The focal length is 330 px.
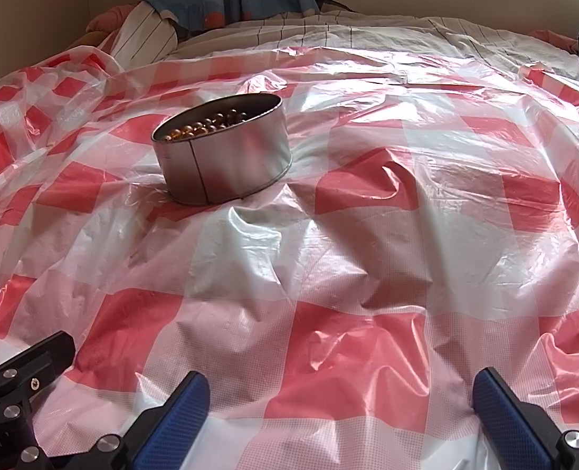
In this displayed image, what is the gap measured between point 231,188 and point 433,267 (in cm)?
13.2

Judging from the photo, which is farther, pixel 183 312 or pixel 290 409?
pixel 183 312

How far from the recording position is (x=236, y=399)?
106 millimetres

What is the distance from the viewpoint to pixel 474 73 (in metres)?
0.40

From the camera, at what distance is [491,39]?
616mm

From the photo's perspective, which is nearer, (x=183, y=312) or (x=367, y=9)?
(x=183, y=312)

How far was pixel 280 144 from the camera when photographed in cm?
22.1

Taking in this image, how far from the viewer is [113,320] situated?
14.0 cm

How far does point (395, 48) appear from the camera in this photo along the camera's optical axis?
0.58m

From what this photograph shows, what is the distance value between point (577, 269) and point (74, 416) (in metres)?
0.23

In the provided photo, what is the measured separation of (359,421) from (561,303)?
104mm

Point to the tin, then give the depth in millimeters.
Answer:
(229, 155), 196 millimeters

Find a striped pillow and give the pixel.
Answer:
[149,31]

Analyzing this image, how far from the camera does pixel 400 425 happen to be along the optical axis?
0.261 feet

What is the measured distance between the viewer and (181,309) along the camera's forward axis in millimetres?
139

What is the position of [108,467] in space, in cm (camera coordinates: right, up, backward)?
(-4.6, -5.1, -5.4)

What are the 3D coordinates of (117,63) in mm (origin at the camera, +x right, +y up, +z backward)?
(-369, 368, -543)

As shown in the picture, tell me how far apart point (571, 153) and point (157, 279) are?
268 mm
